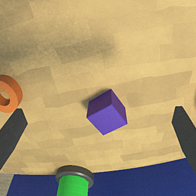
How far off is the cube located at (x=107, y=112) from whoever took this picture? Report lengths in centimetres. approx. 21.4 cm
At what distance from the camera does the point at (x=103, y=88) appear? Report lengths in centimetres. approx. 24.1 cm
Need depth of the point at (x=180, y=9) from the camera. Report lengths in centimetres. approx. 17.2 cm
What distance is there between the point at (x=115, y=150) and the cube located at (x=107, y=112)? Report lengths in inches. approx. 5.1 in
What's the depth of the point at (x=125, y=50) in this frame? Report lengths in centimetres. approx. 20.9 cm
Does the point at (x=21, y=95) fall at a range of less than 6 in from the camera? no
